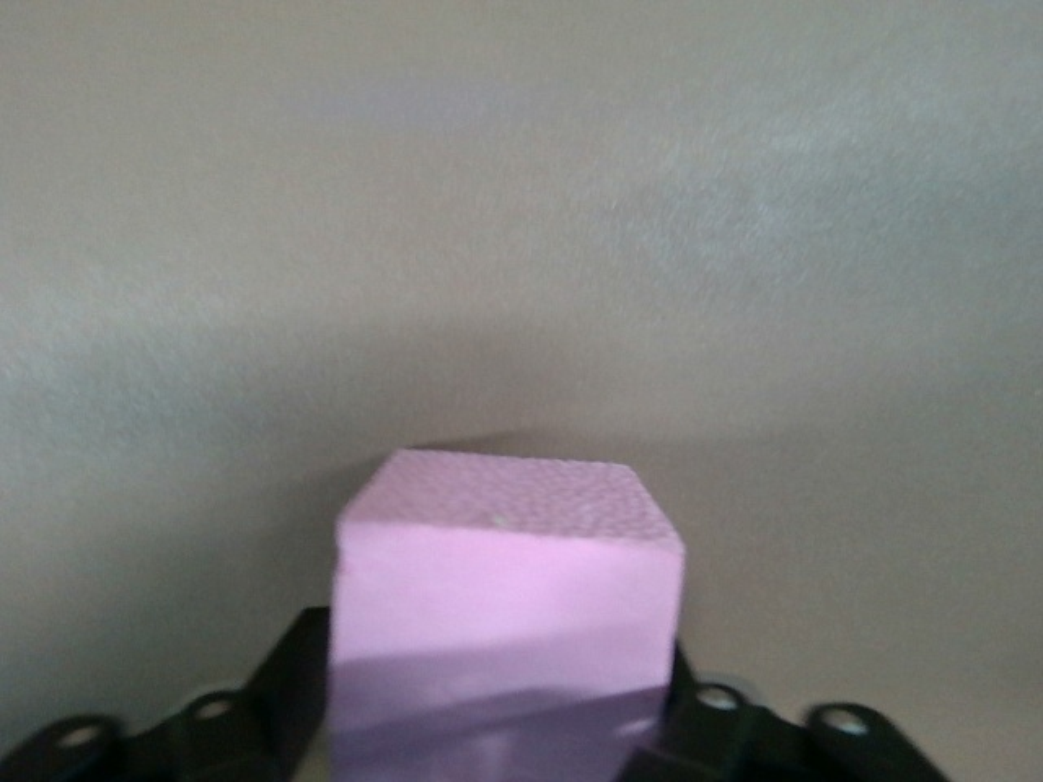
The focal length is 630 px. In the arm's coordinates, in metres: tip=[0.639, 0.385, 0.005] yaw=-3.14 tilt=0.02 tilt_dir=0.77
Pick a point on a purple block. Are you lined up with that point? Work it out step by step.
Purple block: pixel (509, 587)
Spot straight below the gripper: (483, 623)
Gap right in the picture ≈ 0.009 m
Gap up in the picture ≈ 0.035 m
Picture right, in the arm's axes = (cos(yaw), sin(yaw)) = (cos(-3.14), sin(-3.14)) = (-1.000, -0.002)
Picture up, in the arm's axes = (-sin(yaw), cos(yaw)) = (0.002, -1.000)
Move = gap right × picture right + gap up × picture up = 0.009 × (-1.000, -0.002) + 0.035 × (0.002, -1.000) = (-0.009, -0.035) m
Target = tip + move = (0.639, 0.385) + (-0.009, -0.035) = (0.630, 0.350) m
Length of the move = √((-0.009)² + (-0.035)²) = 0.036 m
Lined up (within 0.02 m)? 0.036 ≥ 0.02, so no
